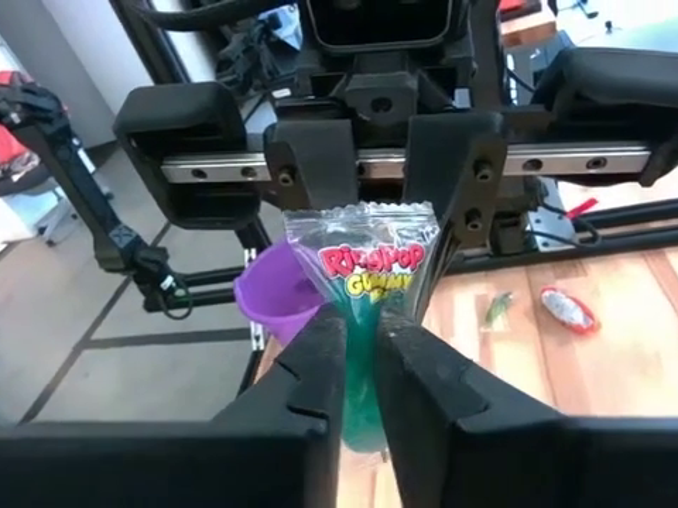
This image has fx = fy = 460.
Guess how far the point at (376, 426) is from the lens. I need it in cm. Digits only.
11.2
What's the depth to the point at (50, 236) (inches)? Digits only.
133.8
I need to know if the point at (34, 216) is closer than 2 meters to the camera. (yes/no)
No
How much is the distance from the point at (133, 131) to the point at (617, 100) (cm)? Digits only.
15.3
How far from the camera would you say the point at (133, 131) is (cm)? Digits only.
15.4
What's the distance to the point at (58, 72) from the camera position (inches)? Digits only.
141.4
